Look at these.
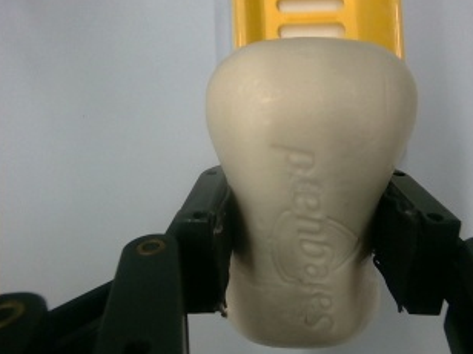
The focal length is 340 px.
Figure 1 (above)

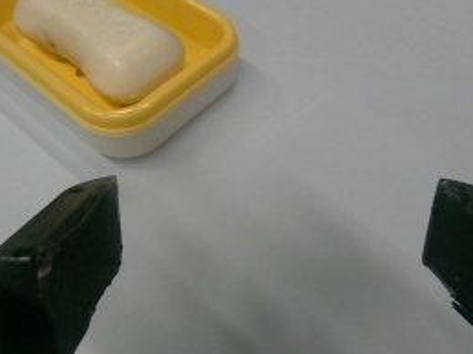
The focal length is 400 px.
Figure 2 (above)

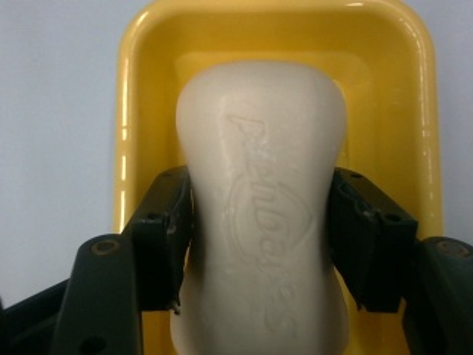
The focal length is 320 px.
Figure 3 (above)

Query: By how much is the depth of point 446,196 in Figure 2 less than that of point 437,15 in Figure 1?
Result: 4.8 in
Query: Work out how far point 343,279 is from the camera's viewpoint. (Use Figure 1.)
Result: 3.2 in
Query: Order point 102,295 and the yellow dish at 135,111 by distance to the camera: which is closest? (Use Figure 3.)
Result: Point 102,295
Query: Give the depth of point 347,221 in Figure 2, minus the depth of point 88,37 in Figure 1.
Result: -1.3 in
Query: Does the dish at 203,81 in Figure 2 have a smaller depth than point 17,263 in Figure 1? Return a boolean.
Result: True
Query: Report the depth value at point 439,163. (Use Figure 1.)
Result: 8.1 in
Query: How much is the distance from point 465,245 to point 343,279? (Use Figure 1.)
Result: 1.2 in
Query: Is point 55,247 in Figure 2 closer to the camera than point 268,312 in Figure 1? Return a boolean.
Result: True
